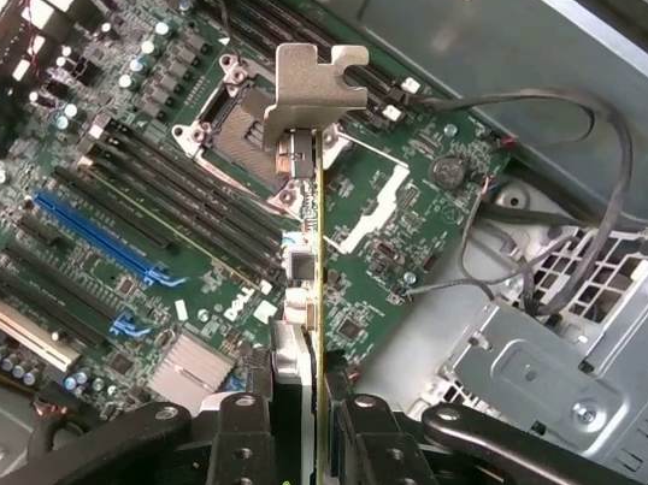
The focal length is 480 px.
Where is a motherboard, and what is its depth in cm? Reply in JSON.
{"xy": [121, 266], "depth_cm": 32.0}
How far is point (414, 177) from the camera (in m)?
0.314
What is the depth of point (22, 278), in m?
0.322
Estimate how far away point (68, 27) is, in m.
0.305
